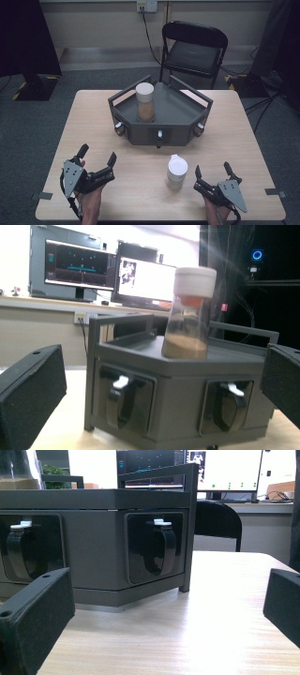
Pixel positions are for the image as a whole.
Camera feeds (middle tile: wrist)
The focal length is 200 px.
How far does the camera sit from the point at (193, 387) in meters? Leave out the unit.
0.247
How far does the camera sit from the long counter located at (4, 300) in meters? Leave out the unit.
1.275
How far does the camera sit from the point at (146, 237) in meters? Leave out the unit.
3.624
How far does the camera sit from the point at (143, 399) in meters? Leave out the unit.
0.244
How far does the camera sit from the point at (270, 361) in meters? Leave out the unit.
0.091
